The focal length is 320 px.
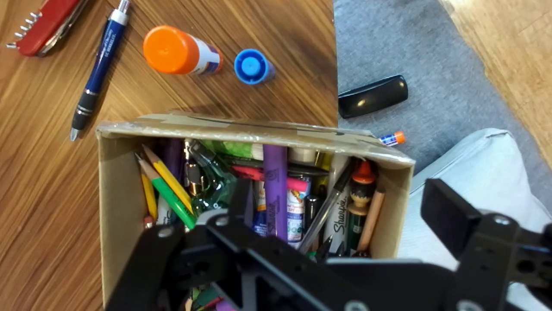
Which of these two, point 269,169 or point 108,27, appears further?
point 108,27

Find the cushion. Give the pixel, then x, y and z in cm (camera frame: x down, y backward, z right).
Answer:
(487, 168), at (2.2, -63.2, 41.8)

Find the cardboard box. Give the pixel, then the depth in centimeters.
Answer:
(118, 207), 22.4 centimeters

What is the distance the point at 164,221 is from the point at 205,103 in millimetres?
112

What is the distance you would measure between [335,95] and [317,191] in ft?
0.300

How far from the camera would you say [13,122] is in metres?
0.305

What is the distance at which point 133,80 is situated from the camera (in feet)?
0.962

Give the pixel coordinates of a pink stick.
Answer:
[297, 185]

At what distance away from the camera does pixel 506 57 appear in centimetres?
120.9

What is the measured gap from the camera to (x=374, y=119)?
751mm

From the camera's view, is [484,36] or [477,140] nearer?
[477,140]

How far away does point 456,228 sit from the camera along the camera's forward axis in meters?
0.132

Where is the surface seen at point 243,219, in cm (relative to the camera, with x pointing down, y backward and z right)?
(2.4, -12.5, -1.4)

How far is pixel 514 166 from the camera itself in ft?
2.061

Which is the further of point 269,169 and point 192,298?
point 192,298

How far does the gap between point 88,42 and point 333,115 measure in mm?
233

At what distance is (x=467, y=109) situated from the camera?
764mm

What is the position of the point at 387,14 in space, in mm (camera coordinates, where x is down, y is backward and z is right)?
(-319, -707, 244)

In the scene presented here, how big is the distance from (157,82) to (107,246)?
0.151 meters

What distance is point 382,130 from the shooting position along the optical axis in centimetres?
75.6
